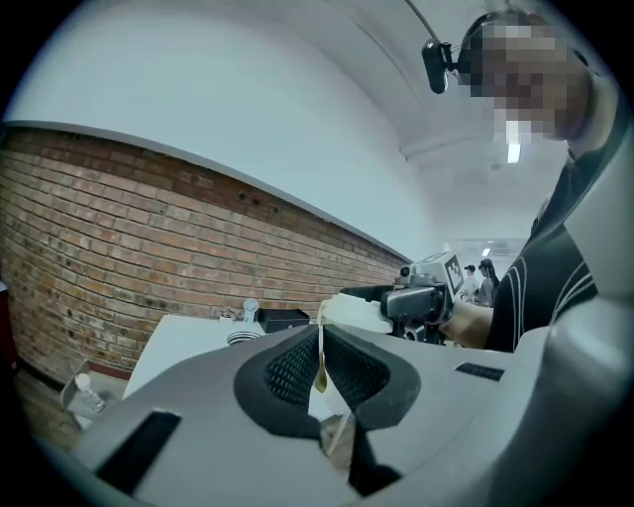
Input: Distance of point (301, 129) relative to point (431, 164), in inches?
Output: I'd say 96.8 in.
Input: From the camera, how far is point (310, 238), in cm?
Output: Around 93.3 cm.
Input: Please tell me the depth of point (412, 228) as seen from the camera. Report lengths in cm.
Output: I'd estimate 168.8 cm.
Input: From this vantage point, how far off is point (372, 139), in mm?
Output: Maybe 1152 mm.
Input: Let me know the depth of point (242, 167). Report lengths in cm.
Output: 53.9 cm or so.
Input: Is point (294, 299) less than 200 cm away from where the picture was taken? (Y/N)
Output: Y
